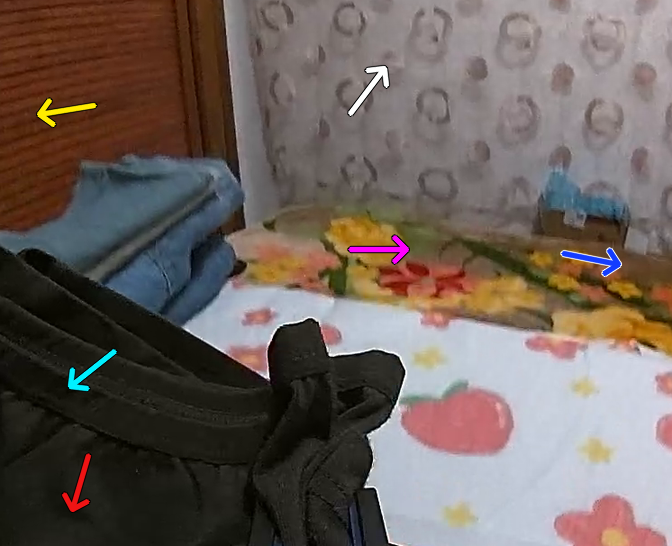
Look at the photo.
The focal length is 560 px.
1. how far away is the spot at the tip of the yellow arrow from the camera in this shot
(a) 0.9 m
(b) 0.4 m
(a) 0.9 m
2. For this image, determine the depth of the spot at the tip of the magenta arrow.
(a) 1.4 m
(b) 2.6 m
(a) 1.4 m
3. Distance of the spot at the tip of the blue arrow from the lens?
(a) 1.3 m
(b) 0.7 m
(a) 1.3 m
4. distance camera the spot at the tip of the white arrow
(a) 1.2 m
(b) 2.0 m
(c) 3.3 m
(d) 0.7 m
(b) 2.0 m
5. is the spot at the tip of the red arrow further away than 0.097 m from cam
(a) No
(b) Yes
(b) Yes
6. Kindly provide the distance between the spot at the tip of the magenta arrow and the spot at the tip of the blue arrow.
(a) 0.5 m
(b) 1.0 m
(a) 0.5 m
